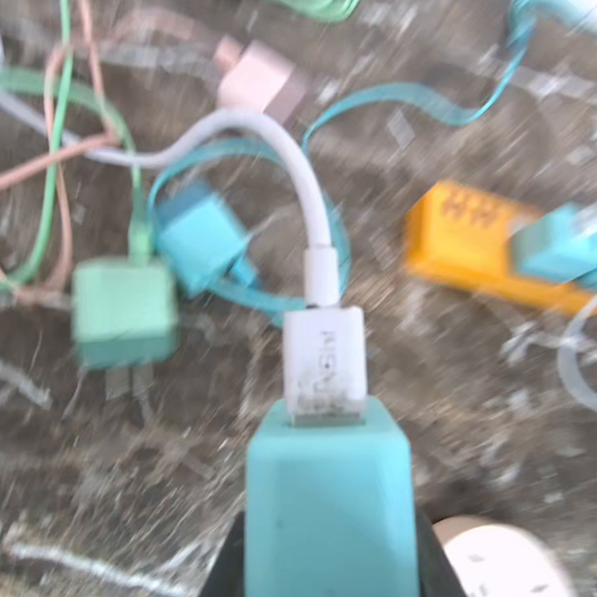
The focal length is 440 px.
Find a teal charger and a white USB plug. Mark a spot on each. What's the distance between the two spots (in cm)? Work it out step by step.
Teal charger: at (330, 509), depth: about 6.4 cm
White USB plug: at (326, 361), depth: about 7.4 cm
Offset across the image: about 1.8 cm
Depth offset = 7.4 - 6.4 = 1.0 cm
Distance = sqrt(offset across the image^2 + depth offset^2) = sqrt(1.8^2 + 1.0^2) = 2.1 cm
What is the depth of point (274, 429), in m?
0.072
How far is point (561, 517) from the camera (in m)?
0.284
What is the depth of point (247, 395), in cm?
25.0
